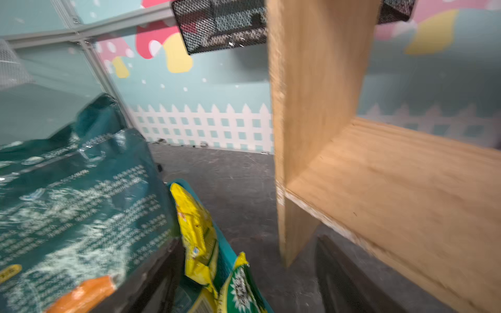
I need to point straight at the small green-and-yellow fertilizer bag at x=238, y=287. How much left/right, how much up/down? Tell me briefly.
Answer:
1.1cm left and 12.6cm down, then it's aligned.
